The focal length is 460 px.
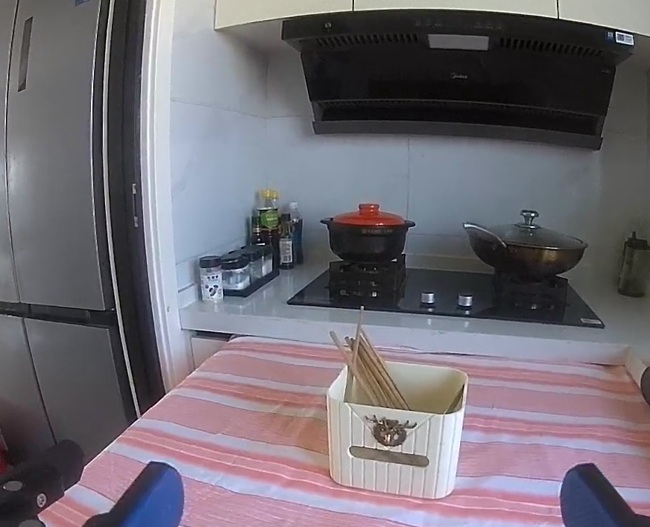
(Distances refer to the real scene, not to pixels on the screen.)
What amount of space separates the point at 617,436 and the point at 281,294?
849 millimetres

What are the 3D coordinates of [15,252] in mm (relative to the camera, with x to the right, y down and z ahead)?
(-943, -68, 1165)

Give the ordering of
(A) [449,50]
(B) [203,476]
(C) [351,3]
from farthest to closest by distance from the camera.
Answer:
(A) [449,50], (C) [351,3], (B) [203,476]

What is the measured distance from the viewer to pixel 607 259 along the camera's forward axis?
4.203ft

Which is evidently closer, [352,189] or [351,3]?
[351,3]

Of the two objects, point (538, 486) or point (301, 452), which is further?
point (301, 452)

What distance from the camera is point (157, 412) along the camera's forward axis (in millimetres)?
701

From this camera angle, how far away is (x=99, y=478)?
523 mm

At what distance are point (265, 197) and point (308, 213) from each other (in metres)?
0.163

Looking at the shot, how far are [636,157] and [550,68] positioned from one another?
0.441m

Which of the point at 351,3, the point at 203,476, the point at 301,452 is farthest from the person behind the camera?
the point at 351,3

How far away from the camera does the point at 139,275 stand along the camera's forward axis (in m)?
1.004

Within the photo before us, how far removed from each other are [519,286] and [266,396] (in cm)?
69.1

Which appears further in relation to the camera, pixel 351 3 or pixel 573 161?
pixel 573 161

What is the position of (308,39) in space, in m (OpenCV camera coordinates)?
(-0.055, -0.590, 1.099)

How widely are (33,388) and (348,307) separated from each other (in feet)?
3.610

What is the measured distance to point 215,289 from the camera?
1115 millimetres

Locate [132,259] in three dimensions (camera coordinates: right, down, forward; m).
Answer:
(-0.447, -0.020, 1.001)

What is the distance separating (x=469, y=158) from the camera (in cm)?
136.9

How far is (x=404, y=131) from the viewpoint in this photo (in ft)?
4.417

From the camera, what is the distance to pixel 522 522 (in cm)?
43.0

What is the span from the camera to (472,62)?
3.721 feet

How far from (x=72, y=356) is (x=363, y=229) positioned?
89.0 centimetres
